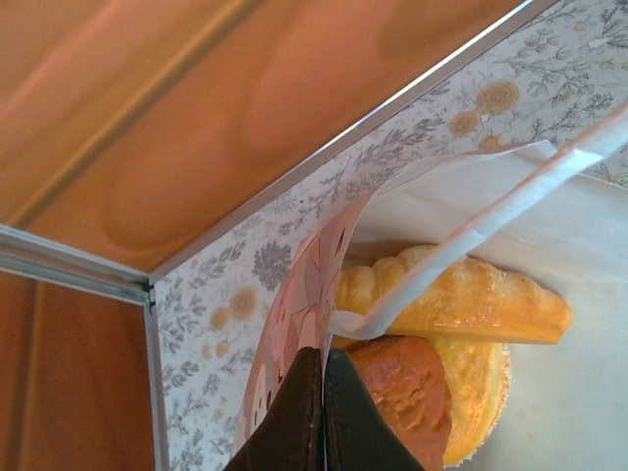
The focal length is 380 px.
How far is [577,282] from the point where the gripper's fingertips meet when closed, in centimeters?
17.6

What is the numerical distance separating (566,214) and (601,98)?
22.5 cm

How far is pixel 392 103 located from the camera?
0.463m

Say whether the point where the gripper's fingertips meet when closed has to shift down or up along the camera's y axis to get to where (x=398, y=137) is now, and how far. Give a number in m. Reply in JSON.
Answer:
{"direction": "up", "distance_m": 0.141}

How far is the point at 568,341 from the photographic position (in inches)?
8.13

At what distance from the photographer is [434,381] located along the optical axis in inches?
6.71

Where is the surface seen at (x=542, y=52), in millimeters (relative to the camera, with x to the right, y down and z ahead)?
(225, -180, 375)

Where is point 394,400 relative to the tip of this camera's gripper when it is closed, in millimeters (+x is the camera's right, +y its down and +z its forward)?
(33, 38, 67)

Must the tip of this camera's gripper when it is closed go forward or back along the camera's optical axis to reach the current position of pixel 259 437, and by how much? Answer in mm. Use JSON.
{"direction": "back", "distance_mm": 39}

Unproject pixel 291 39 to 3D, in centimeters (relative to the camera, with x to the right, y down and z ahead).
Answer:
(-2.3, -20.0, 39.1)

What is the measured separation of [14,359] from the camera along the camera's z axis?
0.425m

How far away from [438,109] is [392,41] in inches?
3.66

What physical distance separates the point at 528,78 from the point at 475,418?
13.20 inches

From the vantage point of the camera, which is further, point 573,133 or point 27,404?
point 27,404

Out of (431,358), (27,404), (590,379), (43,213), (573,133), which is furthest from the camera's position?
(43,213)

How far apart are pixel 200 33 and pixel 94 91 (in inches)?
4.68

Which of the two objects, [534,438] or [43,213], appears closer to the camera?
[534,438]

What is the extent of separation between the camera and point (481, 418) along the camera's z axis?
0.185 metres

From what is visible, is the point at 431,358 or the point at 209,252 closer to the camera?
the point at 431,358

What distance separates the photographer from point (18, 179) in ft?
1.365

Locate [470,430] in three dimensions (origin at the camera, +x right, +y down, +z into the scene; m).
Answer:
(0.075, 0.095, 0.184)

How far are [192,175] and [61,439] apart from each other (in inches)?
13.17

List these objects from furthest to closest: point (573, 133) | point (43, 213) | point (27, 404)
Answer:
1. point (43, 213)
2. point (27, 404)
3. point (573, 133)

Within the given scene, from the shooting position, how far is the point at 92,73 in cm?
35.7

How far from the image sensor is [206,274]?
0.512 metres

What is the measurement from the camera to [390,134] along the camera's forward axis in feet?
1.433

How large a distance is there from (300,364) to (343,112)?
0.440m
